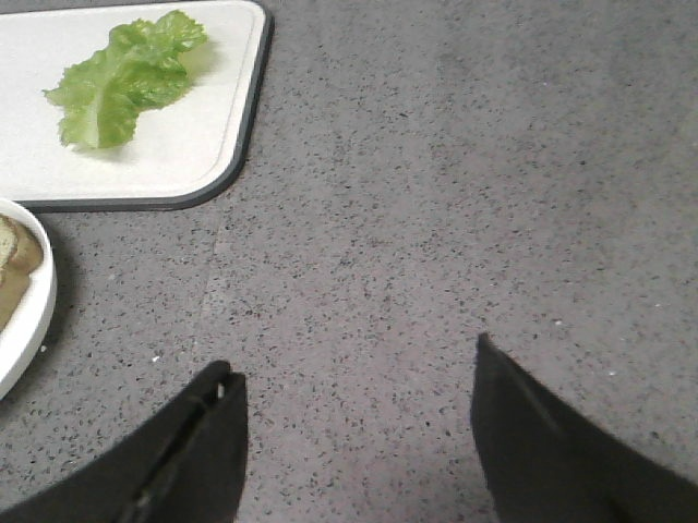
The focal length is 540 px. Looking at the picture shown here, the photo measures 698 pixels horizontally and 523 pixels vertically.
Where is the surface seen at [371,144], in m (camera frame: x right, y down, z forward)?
(0.018, -0.073, 0.377)

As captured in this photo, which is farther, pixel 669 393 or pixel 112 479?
pixel 669 393

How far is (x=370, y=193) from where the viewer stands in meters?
0.352

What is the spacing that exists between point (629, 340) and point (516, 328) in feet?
0.182

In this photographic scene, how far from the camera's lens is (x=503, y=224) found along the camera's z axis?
326 mm

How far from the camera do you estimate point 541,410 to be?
0.282ft

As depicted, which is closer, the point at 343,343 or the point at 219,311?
the point at 343,343

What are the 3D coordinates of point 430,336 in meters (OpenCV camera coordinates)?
(0.046, 0.047, 0.290)

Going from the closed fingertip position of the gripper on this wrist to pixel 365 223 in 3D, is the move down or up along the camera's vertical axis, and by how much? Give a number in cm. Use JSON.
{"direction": "up", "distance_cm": 4.8}

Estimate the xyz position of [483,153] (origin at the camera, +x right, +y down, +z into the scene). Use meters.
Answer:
(0.093, -0.064, 0.361)

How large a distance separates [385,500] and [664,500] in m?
0.205

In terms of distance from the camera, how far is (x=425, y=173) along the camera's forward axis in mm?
356

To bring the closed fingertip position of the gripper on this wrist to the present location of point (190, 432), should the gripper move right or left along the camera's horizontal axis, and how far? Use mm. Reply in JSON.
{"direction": "left", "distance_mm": 27}

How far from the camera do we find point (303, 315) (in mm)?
305

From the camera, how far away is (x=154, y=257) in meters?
0.340

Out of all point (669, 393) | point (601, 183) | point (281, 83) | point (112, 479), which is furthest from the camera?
point (281, 83)

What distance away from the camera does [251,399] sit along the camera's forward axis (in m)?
0.281

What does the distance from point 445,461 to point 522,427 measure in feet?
0.599

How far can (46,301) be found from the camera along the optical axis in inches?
11.96

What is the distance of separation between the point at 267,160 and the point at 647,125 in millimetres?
257

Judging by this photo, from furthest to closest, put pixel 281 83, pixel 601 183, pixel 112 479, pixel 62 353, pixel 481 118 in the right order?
pixel 281 83
pixel 481 118
pixel 601 183
pixel 62 353
pixel 112 479

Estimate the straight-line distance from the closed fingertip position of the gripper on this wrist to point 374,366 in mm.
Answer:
170

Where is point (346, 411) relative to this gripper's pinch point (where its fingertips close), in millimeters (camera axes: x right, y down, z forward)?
(-3, 50, 155)

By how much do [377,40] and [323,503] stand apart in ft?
1.157

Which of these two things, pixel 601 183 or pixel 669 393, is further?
pixel 601 183

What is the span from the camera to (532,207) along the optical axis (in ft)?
1.088

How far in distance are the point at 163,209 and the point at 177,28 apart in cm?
16.2
